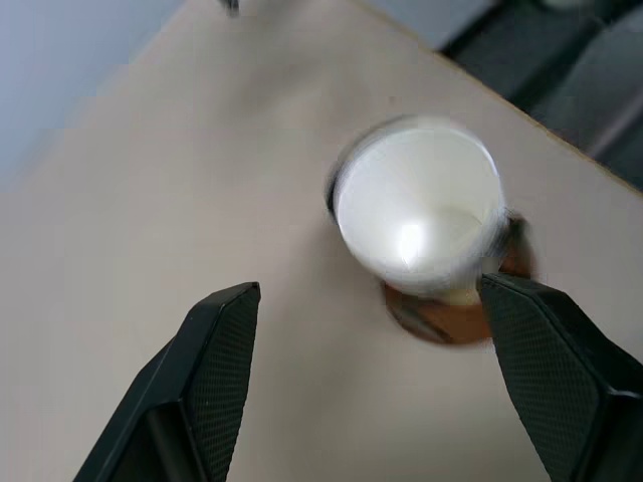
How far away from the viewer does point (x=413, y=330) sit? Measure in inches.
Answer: 10.3 inches.
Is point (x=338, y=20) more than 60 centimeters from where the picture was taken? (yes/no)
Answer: No.
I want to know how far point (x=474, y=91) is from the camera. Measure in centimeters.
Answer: 29.9 centimeters.
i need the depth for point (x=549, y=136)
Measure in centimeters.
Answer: 26.8 centimeters.
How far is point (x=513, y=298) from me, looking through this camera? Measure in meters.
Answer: 0.086 meters.
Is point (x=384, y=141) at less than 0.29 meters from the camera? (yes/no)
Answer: Yes.
